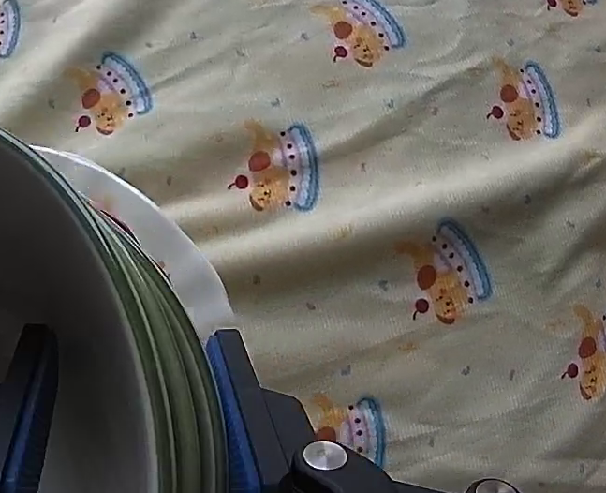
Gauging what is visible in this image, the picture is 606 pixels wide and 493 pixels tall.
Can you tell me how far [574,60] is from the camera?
0.821 ft

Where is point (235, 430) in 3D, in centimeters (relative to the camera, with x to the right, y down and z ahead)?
(-1.0, 3.0, 9.0)

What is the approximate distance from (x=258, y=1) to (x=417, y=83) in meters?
0.082

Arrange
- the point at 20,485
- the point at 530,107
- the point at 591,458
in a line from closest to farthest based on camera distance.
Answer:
the point at 20,485 → the point at 591,458 → the point at 530,107

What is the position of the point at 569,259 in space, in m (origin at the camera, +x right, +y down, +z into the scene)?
(0.118, 0.007, 0.232)

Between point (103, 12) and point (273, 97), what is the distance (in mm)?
93

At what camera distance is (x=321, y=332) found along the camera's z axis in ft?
0.739

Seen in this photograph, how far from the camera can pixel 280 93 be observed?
243 millimetres

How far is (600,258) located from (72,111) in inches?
9.66

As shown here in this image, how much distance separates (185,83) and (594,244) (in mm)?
195

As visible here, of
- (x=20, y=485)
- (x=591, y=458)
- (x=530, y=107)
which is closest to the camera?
(x=20, y=485)

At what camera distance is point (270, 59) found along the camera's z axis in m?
0.246

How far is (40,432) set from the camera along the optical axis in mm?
86

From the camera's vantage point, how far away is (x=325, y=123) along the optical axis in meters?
0.241

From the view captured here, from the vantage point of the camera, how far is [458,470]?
0.217 m

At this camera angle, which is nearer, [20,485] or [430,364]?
[20,485]

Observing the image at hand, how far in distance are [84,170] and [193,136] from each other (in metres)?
0.059

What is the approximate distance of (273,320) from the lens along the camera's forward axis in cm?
22.5

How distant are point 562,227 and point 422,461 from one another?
11.1 cm

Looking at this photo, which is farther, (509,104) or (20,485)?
(509,104)

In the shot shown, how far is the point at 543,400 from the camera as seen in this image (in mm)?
223

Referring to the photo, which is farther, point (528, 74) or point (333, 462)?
point (528, 74)

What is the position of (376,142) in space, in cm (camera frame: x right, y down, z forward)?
(3.2, -4.2, 24.0)
